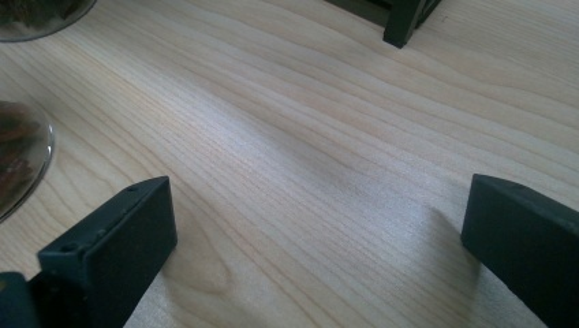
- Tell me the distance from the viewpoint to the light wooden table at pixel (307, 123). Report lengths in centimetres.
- 11.7 cm
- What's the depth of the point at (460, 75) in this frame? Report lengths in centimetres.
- 12.8 cm
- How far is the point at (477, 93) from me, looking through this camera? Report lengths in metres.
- 0.123 m
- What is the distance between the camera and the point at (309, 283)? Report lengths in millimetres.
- 90 mm
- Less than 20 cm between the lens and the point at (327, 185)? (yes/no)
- yes
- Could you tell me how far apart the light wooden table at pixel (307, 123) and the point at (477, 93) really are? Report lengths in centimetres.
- 7.3 cm
